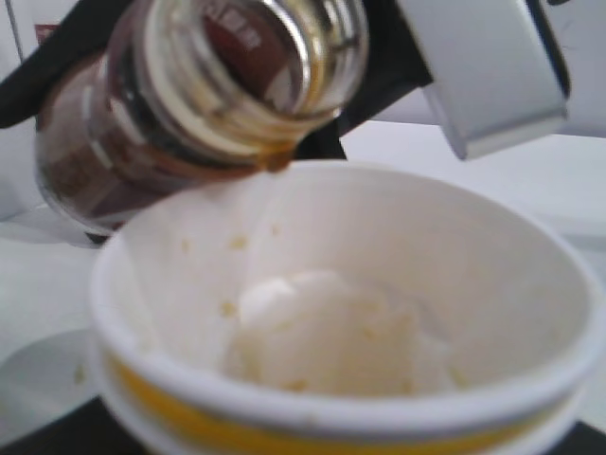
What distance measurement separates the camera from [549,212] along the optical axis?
36.7 centimetres

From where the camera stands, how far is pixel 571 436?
0.066 metres

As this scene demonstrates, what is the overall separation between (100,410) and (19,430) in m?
0.166

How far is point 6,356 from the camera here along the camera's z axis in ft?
0.793

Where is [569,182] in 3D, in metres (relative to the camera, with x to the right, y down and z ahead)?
(0.237, -0.026, 0.417)

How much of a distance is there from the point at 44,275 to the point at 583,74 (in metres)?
0.565

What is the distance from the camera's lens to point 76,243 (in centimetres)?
35.3

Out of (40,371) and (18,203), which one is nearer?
(40,371)

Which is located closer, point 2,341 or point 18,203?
point 2,341

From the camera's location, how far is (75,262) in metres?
0.326

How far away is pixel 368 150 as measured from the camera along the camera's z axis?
519 mm

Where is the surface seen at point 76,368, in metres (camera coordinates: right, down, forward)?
(-0.111, 0.076, 0.230)

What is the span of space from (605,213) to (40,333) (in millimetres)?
396

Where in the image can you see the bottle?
(204, 95)

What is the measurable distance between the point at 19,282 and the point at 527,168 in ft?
1.430

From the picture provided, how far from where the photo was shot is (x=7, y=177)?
1.287ft

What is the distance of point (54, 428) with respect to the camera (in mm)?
67

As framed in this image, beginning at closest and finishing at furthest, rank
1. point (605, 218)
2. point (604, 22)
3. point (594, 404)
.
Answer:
point (594, 404) → point (605, 218) → point (604, 22)
